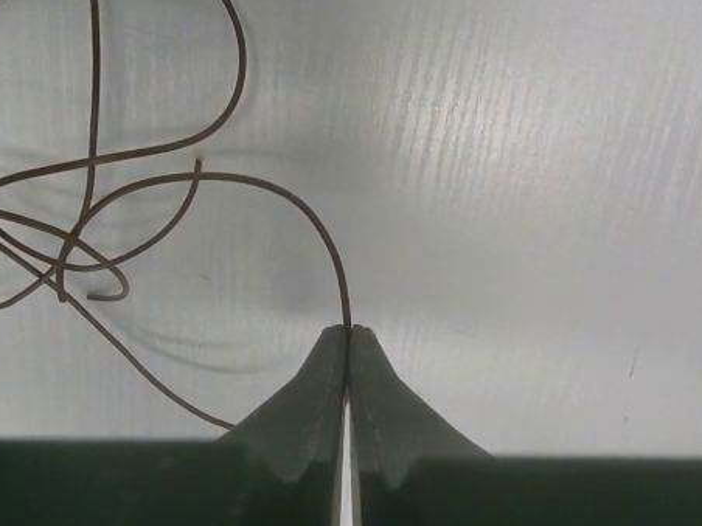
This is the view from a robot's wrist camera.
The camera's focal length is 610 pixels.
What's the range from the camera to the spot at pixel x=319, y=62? Judging by eye, the spot at pixel x=319, y=62 is 17.1 centimeters from the camera.
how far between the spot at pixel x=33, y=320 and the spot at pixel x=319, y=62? The direct distance between the spot at pixel x=33, y=320 and the spot at pixel x=319, y=62 works out to 12.0 centimeters.
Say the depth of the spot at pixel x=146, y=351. The distance between the lens and the spot at pixel x=146, y=351 is 19.5 centimeters.
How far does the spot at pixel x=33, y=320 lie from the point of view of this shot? In camera coordinates, the spot at pixel x=33, y=320 has a depth of 19.1 centimeters.
